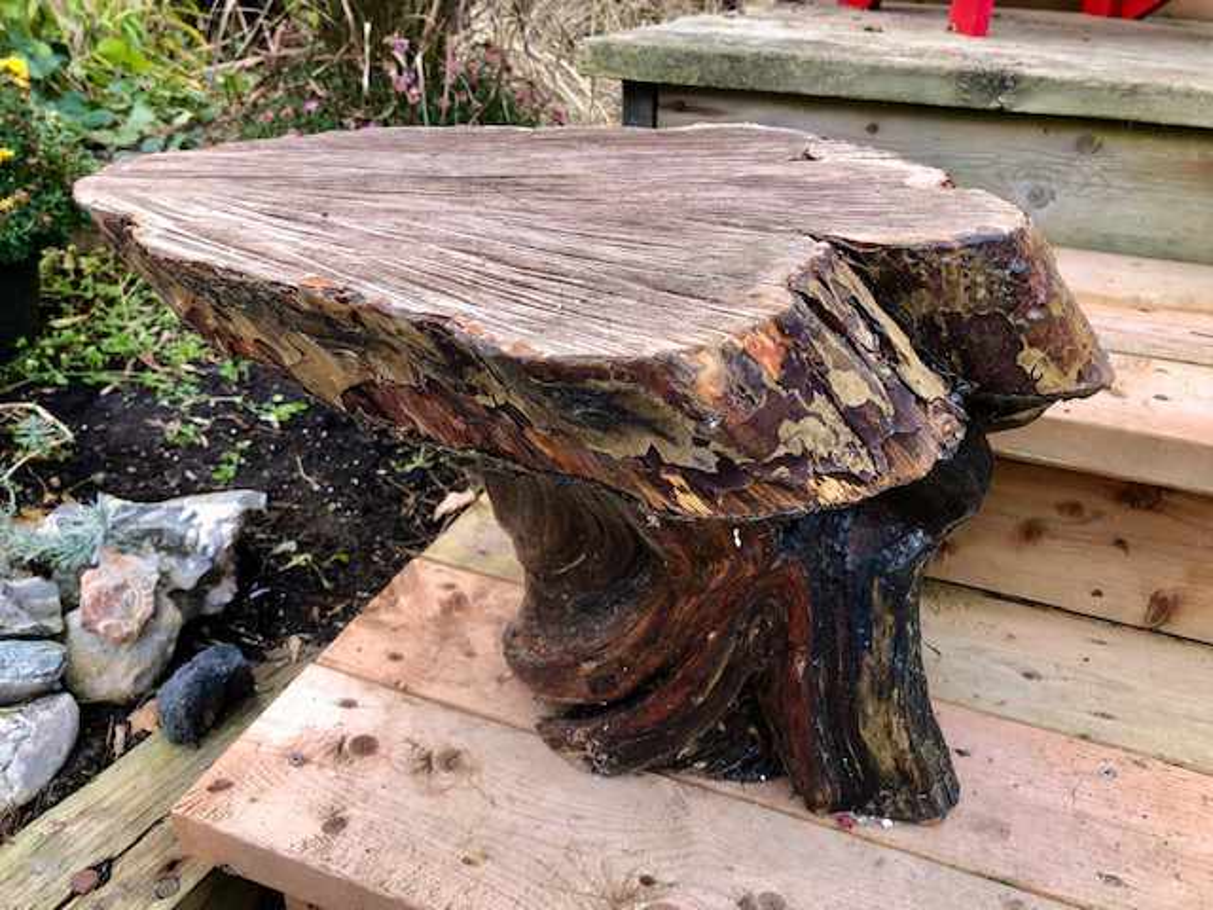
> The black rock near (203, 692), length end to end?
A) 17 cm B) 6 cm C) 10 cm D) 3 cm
C)
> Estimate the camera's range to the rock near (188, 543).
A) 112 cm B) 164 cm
B)
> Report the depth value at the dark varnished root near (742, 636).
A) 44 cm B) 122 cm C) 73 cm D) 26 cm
B)
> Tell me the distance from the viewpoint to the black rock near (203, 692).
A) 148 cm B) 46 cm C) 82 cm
A)
